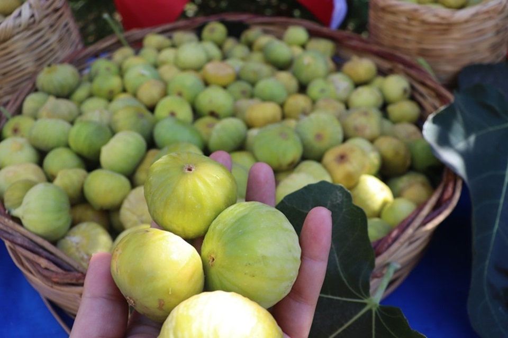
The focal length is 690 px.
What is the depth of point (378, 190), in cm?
56.9
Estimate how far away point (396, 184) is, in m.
0.599
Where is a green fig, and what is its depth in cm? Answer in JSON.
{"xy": [45, 211], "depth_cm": 51.3}
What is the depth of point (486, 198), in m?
0.520
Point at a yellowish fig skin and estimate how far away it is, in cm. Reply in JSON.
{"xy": [156, 271], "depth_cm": 35.2}
